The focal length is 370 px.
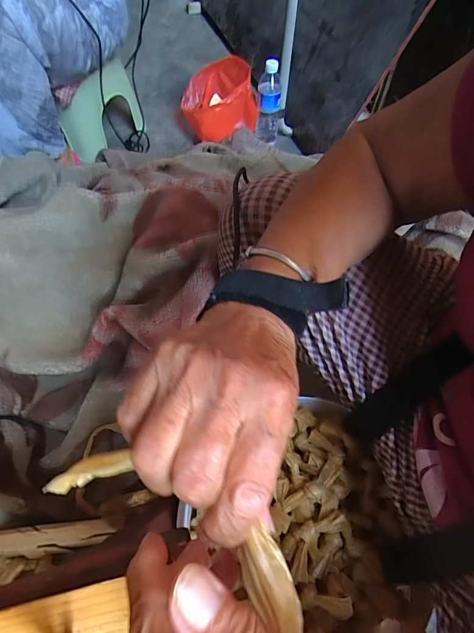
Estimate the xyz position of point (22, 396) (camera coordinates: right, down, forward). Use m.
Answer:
(-0.315, 0.116, 0.546)

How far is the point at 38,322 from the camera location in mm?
528

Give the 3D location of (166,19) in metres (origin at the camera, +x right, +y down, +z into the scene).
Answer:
(-0.281, -1.185, 1.486)

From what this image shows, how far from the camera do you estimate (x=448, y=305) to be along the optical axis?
362 millimetres

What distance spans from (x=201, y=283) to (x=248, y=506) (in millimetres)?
341

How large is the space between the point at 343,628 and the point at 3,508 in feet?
1.40

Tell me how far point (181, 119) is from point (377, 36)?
0.56 metres

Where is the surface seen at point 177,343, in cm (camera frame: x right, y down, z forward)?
(-2.8, 1.3, 17.7)

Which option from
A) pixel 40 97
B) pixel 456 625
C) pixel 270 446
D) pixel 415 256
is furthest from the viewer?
pixel 40 97

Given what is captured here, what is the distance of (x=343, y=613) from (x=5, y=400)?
48.9 cm

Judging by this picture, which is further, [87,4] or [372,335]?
[87,4]

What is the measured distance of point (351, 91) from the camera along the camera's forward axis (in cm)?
96.0

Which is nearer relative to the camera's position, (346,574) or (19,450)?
(346,574)

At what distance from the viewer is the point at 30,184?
0.64 metres

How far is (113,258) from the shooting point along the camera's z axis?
23.26 inches

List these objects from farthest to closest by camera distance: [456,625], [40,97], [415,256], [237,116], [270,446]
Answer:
[237,116] → [40,97] → [415,256] → [456,625] → [270,446]

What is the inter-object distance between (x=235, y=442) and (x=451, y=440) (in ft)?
0.72

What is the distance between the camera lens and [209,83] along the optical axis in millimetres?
1053

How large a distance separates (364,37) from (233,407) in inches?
43.90

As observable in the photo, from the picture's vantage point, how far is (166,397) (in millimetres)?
164

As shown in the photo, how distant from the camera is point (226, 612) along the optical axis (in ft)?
0.39

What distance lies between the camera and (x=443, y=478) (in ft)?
0.97

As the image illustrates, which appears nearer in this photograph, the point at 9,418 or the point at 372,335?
the point at 372,335
